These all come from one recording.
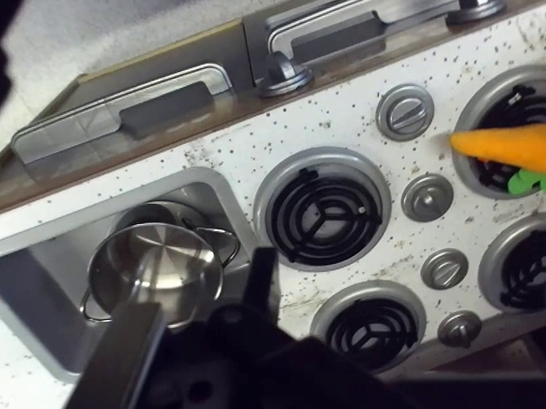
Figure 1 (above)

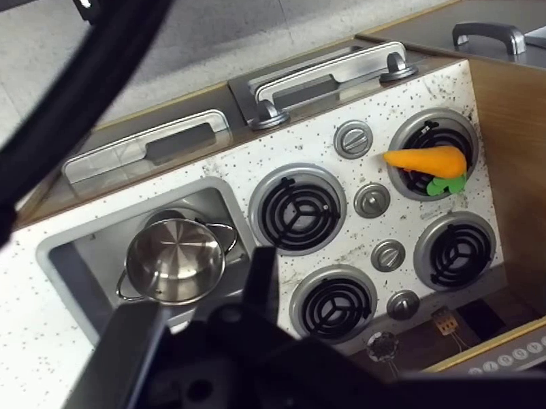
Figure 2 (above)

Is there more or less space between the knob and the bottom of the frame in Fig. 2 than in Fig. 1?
less
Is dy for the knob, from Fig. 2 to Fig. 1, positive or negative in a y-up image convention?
positive
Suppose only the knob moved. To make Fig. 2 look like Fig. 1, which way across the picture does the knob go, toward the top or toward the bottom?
toward the top
